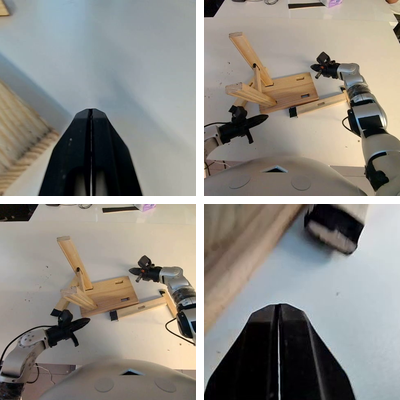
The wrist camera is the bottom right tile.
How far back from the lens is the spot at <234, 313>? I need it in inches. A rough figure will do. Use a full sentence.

In this image, the depth of the spot at <234, 313> is roughly 4 in.

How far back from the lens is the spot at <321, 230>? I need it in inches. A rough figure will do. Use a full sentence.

In this image, the depth of the spot at <321, 230> is roughly 6 in.

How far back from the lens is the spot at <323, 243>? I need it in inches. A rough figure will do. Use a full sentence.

In this image, the depth of the spot at <323, 243> is roughly 7 in.

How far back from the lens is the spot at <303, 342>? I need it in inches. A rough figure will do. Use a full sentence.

In this image, the depth of the spot at <303, 342> is roughly 3 in.

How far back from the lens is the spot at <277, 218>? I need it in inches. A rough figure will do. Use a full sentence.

In this image, the depth of the spot at <277, 218> is roughly 6 in.

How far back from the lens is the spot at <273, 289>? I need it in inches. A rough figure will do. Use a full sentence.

In this image, the depth of the spot at <273, 289> is roughly 5 in.

